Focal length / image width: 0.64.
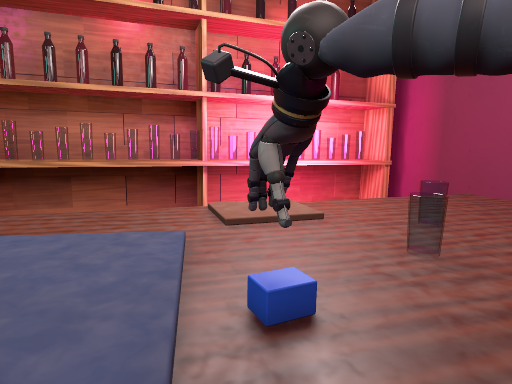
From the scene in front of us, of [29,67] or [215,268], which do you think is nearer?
[215,268]

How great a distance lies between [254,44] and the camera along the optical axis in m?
2.592

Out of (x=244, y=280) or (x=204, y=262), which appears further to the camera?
(x=204, y=262)

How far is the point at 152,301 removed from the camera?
0.439 m

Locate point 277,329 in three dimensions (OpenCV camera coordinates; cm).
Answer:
(2.8, 17.6, 42.9)

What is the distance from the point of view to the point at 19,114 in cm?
216.1

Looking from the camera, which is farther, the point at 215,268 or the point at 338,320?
the point at 215,268

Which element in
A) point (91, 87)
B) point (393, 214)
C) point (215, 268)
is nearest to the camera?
point (215, 268)

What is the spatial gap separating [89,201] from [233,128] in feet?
3.869

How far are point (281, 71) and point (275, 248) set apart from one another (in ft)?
1.574

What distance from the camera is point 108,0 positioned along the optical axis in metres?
1.956

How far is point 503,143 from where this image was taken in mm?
2123

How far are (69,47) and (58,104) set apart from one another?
14.88 inches

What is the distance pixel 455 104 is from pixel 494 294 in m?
2.315

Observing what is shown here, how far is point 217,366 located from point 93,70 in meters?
2.399

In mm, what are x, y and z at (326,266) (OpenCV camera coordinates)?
(137, 145, 651)

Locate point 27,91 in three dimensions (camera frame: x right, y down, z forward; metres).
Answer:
(-1.448, -0.637, 2.125)

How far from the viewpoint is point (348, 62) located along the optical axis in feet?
1.006

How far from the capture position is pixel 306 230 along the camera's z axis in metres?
0.916

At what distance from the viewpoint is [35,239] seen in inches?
27.57

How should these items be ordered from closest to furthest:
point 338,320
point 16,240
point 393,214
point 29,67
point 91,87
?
point 338,320 → point 16,240 → point 393,214 → point 91,87 → point 29,67

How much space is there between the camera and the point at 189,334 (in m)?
0.415

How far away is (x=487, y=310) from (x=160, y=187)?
2295 mm
